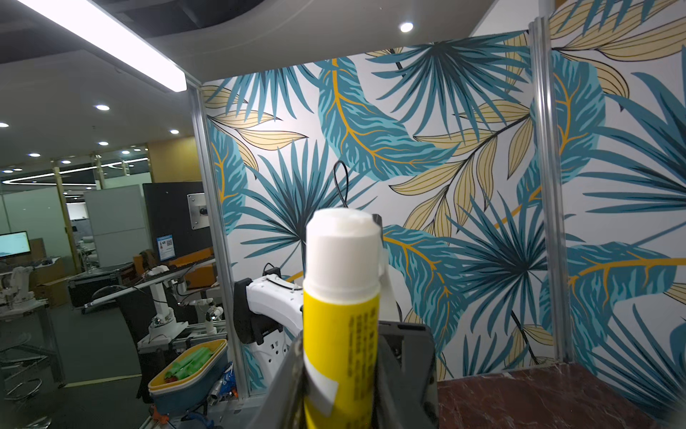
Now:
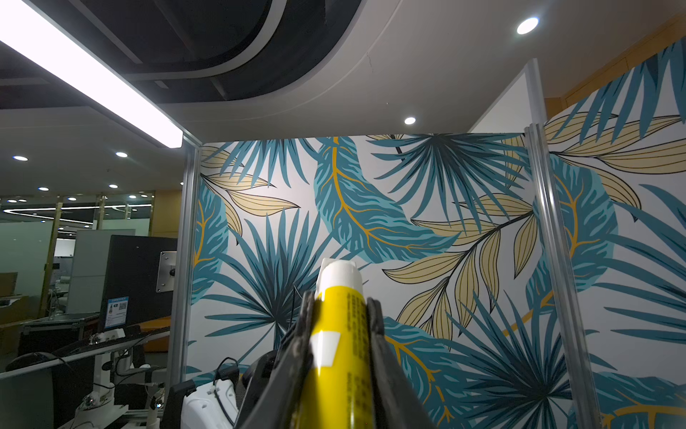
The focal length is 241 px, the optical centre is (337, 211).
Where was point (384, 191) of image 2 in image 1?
[387, 111]
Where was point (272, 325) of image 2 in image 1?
[299, 243]
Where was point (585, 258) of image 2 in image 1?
[572, 153]
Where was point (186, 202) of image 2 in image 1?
[201, 146]
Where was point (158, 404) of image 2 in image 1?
[212, 317]
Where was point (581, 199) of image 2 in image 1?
[576, 95]
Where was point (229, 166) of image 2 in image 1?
[233, 104]
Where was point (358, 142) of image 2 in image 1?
[357, 62]
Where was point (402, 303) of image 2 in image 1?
[407, 212]
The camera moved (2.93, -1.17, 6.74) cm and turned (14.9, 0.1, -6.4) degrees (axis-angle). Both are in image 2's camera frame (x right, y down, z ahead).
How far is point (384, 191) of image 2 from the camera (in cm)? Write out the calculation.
Match in image 1: (387, 111)
Lens distortion: small, but non-square pixels can throw off triangulation
Estimated depth: about 68.2 cm
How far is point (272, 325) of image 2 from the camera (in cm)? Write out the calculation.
Match in image 1: (299, 243)
Lens distortion: small, but non-square pixels can throw off triangulation
Estimated depth: about 63.8 cm
